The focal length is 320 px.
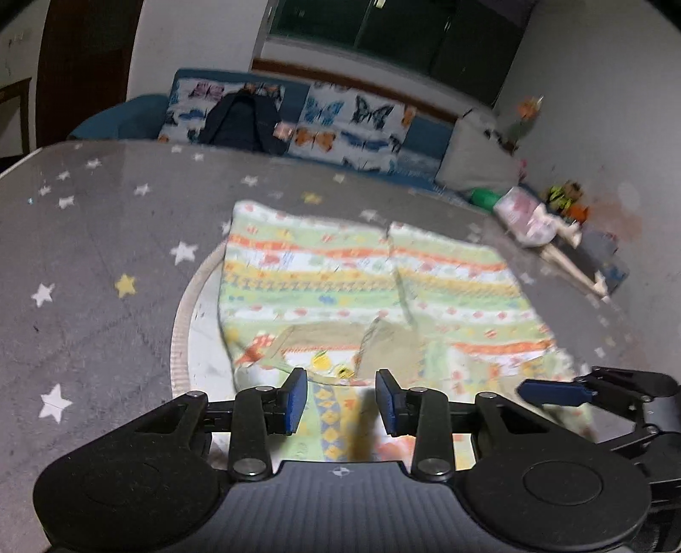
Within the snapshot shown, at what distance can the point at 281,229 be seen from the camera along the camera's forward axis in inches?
11.84

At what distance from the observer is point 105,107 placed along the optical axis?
135.3cm

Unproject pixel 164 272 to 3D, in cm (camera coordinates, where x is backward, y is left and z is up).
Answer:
(-22.2, 14.0, 2.2)

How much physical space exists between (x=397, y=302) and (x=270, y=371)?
0.145 meters

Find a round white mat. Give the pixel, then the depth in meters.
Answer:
(191, 323), 0.197 meters

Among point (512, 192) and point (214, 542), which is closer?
point (214, 542)

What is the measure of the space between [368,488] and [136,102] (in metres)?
1.700

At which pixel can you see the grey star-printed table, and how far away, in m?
(106, 255), 0.213 m

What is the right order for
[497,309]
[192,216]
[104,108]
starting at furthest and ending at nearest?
[104,108]
[497,309]
[192,216]

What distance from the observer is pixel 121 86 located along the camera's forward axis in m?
1.278

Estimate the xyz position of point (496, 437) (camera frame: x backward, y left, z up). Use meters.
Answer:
(-0.066, -0.038, -0.034)

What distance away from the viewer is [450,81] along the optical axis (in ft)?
7.135

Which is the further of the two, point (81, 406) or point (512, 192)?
point (512, 192)

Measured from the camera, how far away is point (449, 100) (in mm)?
2162

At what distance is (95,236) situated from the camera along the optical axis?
224 mm

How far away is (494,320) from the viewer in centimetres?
30.4

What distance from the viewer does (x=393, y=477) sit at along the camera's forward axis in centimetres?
5.6

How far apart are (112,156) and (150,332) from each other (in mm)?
366

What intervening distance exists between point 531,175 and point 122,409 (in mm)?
2625
